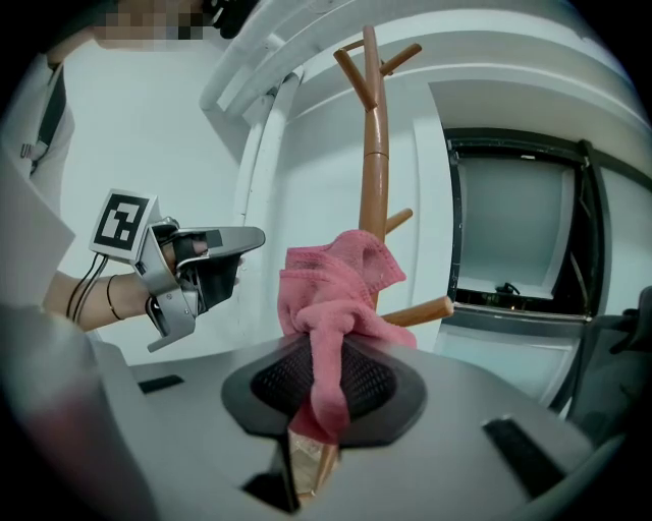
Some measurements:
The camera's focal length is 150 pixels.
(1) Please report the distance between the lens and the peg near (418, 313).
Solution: It's 11.6 cm away.
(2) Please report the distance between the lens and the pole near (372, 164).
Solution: It's 15.8 cm away.
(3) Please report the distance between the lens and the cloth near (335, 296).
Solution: It's 10.2 cm away.
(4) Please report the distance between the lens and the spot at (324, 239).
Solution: It's 60.8 cm away.
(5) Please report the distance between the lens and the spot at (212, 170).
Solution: It's 69.5 cm away.
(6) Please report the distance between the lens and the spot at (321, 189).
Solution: It's 61.5 cm away.
